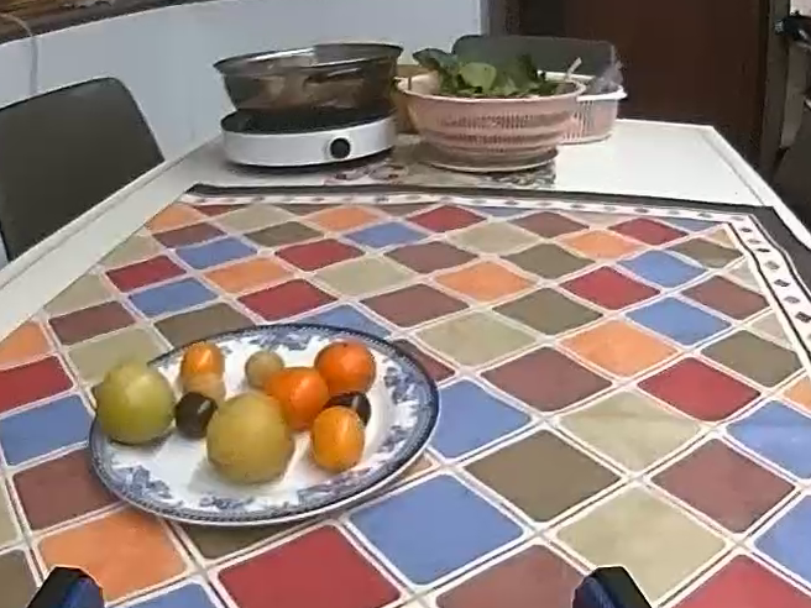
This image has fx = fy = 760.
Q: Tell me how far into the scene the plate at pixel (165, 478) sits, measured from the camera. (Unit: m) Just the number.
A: 0.429
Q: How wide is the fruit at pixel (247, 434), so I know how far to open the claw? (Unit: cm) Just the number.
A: 4.6
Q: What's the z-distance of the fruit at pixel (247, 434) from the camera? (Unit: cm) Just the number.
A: 40.7
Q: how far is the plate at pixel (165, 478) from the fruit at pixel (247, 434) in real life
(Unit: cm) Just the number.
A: 6.3
